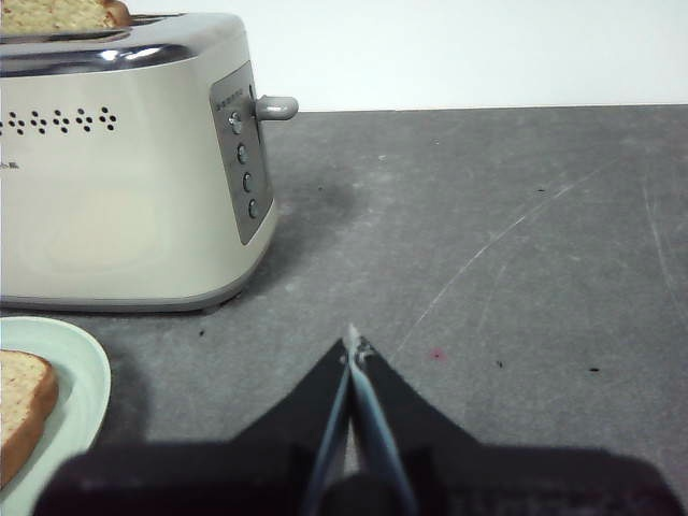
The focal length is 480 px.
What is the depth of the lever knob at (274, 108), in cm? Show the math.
Actual size ~ 3.0 cm
Edge pixels: (255, 108), (298, 108)
Size in pixels = 298 - 255 = 43 px
Distance = focal length * actual size / size in pixels = 480 * 3.0 / 43 = 33.5 cm
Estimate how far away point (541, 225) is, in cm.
42.5
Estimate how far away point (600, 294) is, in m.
0.342
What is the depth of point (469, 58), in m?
0.693
